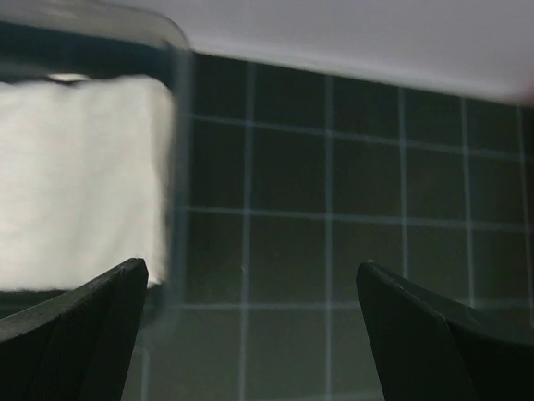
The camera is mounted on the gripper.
Determine whether the white towel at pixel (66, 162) is positioned to the right of the gripper in the frame. No
In the approach direction, what's the distance between the fingertips and the white towel, in mm? The approach-axis offset between the TCP and the white towel is 177mm.
